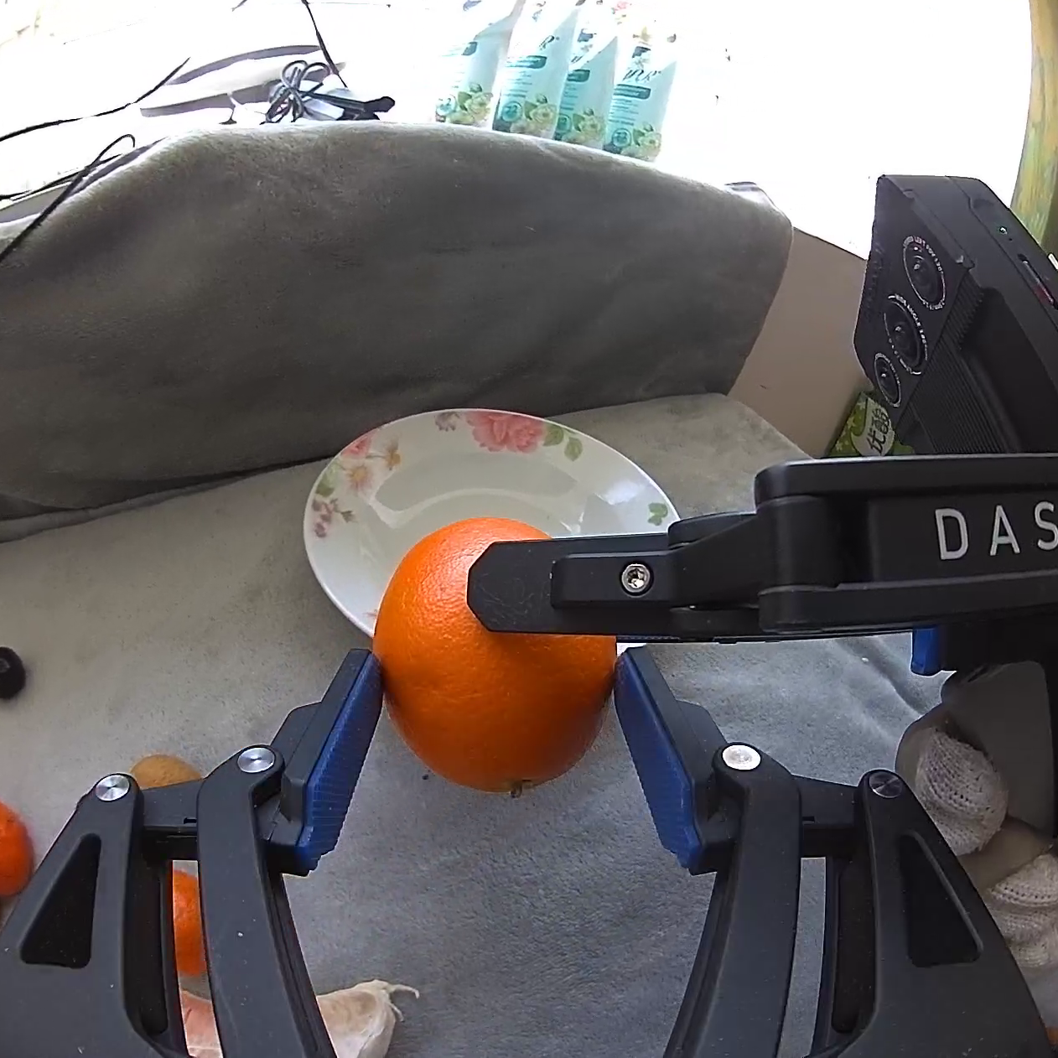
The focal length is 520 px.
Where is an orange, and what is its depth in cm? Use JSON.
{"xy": [492, 711], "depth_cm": 10.5}
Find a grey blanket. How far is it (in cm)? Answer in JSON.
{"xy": [241, 298], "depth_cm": 20.6}
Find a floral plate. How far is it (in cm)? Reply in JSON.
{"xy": [422, 473], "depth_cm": 27.7}
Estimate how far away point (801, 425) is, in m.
0.601
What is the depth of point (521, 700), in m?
0.105
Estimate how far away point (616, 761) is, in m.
0.183
